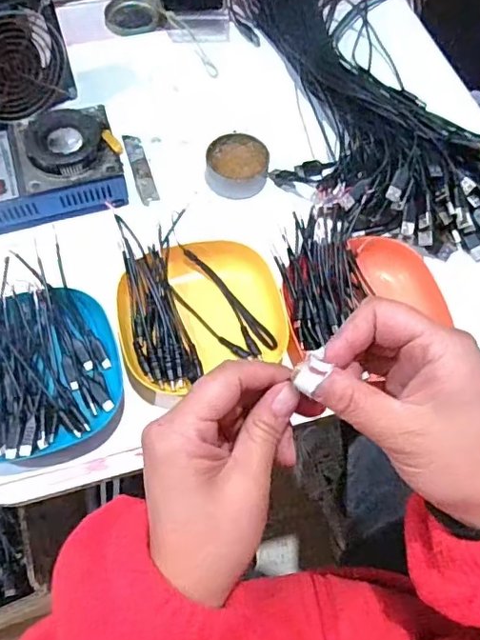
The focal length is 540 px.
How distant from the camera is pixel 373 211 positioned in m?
0.51

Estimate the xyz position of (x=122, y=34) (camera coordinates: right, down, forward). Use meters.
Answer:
(-0.140, -0.340, 0.647)

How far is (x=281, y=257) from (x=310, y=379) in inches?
9.19

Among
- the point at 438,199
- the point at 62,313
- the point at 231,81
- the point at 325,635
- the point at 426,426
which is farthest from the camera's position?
the point at 231,81

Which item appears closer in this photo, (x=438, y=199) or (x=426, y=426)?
(x=426, y=426)

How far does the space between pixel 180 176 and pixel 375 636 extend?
435 millimetres

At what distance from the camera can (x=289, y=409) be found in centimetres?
27.2

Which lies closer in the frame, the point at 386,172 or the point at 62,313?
the point at 62,313

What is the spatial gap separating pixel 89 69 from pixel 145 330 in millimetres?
329

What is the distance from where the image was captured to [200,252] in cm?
50.9

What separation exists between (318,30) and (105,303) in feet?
1.46

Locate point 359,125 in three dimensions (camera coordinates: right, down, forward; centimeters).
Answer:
(11.8, -19.3, 53.7)

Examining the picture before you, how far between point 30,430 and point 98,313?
0.358ft

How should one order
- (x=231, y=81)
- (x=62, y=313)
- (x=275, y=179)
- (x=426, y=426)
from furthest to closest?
(x=231, y=81), (x=275, y=179), (x=62, y=313), (x=426, y=426)

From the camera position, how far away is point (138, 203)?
21.05 inches

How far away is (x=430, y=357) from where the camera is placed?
0.809 feet

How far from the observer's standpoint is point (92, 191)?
0.51m

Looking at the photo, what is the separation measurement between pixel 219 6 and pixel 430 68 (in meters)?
0.26

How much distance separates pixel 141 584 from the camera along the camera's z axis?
0.24 meters

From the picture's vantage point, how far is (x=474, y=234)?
0.52 metres

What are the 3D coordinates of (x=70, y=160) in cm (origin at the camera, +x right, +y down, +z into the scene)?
(-15.7, -14.8, 50.0)

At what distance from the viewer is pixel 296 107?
60.5 cm

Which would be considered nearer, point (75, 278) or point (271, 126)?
point (75, 278)
